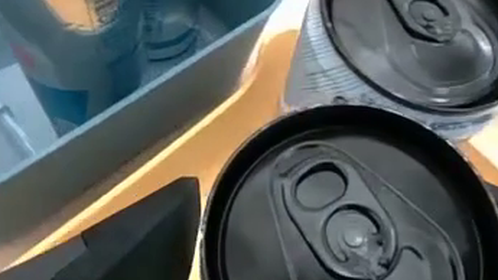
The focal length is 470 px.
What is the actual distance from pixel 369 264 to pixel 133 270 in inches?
1.45

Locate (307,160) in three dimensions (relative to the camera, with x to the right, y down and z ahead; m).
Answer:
(0.011, 0.004, 0.085)

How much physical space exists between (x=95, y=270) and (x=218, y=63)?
0.504ft

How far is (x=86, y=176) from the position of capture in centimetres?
21.3

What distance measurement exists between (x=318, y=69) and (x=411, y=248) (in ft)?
0.16

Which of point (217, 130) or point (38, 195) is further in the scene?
point (217, 130)

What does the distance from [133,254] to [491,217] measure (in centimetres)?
6.2

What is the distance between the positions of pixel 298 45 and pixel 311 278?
66mm

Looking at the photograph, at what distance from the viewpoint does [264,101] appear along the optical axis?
0.23 metres

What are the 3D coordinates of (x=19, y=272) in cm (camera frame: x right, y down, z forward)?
(-3.0, 1.7, 6.6)

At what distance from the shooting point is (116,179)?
239mm

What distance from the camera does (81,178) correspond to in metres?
0.21

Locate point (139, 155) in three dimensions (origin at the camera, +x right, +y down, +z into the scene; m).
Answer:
(-0.054, 0.007, 0.238)

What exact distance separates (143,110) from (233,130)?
0.161 ft

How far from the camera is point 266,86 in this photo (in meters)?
0.22

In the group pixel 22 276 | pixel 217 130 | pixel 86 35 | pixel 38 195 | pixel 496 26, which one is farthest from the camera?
pixel 217 130

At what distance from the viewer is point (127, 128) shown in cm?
19.9

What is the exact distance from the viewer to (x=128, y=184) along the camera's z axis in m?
0.19

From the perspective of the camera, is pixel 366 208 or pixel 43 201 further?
pixel 43 201

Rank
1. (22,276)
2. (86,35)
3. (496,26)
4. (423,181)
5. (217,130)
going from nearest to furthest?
(22,276)
(423,181)
(496,26)
(86,35)
(217,130)

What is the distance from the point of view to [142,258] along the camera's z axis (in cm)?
7.6

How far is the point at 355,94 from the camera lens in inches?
4.09

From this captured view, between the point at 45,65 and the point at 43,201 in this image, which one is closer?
the point at 45,65
